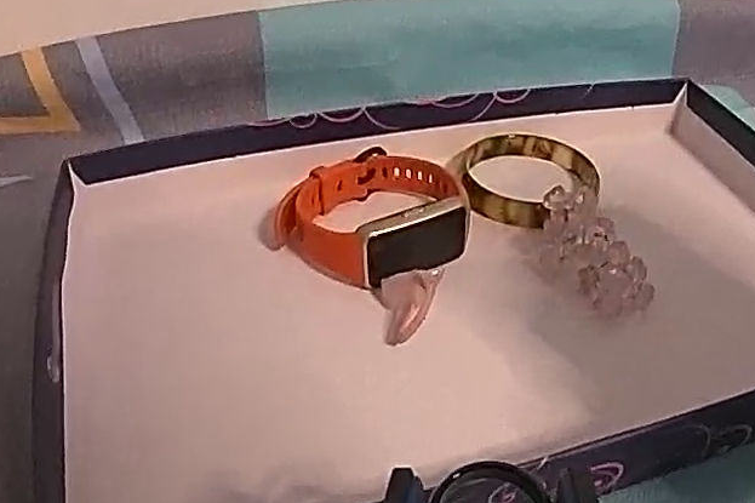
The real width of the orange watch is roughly seven centimetres.
